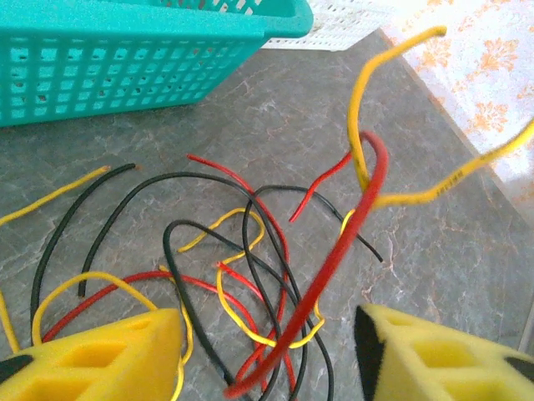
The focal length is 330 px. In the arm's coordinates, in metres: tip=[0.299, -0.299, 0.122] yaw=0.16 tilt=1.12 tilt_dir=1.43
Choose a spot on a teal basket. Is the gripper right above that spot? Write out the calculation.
Teal basket: pixel (78, 58)
Spot straight below the gripper: (163, 366)
Error right in the picture ≈ -0.080 m
Error up in the picture ≈ 0.116 m
Picture right, in the arm's axes = (cos(yaw), sin(yaw)) = (cos(0.16), sin(0.16)) = (0.987, 0.159)
Picture up, in the arm's axes = (-sin(yaw), cos(yaw)) = (-0.159, 0.987)
Move = error right * picture right + error up * picture up = -0.080 * (0.987, 0.159) + 0.116 * (-0.159, 0.987) = (-0.097, 0.102) m
New position = tip + move = (0.299, -0.299) + (-0.097, 0.102) = (0.202, -0.197) m
Length of the move = sqrt((-0.097)^2 + 0.102^2) = 0.141 m
Lined up (within 0.02 m)? 0.141 >= 0.02, so no
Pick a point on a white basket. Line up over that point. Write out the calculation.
White basket: pixel (342, 21)
Spot straight below the gripper: (163, 366)
Error right in the picture ≈ 0.113 m
Error up in the picture ≈ 0.325 m
Picture right, in the arm's axes = (cos(yaw), sin(yaw)) = (cos(0.16), sin(0.16)) = (0.987, 0.159)
Picture up, in the arm's axes = (-sin(yaw), cos(yaw)) = (-0.159, 0.987)
Move = error right * picture right + error up * picture up = 0.113 * (0.987, 0.159) + 0.325 * (-0.159, 0.987) = (0.060, 0.339) m
New position = tip + move = (0.299, -0.299) + (0.060, 0.339) = (0.359, 0.040) m
Length of the move = sqrt(0.060^2 + 0.339^2) = 0.344 m
Lined up before the move (within 0.02 m)? 0.344 >= 0.02, so no
